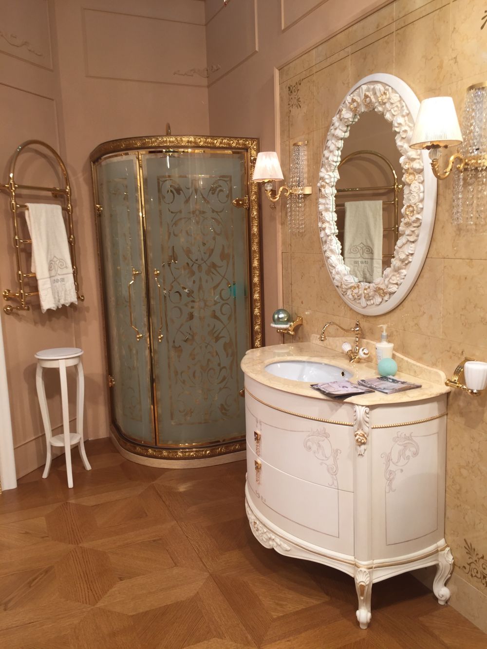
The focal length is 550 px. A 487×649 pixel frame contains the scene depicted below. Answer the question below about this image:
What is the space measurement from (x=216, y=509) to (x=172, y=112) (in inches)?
105

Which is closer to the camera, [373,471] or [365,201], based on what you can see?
[373,471]

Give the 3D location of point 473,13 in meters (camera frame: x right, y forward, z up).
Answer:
(0.73, 1.75, 0.98)

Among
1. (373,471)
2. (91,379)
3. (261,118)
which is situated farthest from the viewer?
(91,379)

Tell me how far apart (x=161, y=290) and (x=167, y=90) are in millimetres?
1534

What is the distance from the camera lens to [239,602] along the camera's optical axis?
2.13 metres

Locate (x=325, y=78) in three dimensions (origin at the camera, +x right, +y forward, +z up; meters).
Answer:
(0.37, 2.52, 1.12)

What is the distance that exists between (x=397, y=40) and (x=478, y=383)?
4.25 ft

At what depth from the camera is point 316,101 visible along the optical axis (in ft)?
8.55

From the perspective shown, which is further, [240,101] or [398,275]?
[240,101]

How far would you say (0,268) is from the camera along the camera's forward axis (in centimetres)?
321

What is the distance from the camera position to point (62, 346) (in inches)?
145

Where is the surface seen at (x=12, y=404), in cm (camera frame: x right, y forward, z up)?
(-139, 332, -48)

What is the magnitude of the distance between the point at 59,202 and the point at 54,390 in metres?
1.23

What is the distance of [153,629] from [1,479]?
1588 mm

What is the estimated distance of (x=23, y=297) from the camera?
3.26 m

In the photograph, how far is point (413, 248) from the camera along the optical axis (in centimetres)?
204

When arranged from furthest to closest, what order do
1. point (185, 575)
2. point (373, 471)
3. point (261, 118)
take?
point (261, 118)
point (185, 575)
point (373, 471)

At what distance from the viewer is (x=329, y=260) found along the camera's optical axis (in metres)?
2.56

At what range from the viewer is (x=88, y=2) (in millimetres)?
3549

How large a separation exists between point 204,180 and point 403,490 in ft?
6.72

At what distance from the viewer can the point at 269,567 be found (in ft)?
7.72

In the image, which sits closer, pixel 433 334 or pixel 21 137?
pixel 433 334
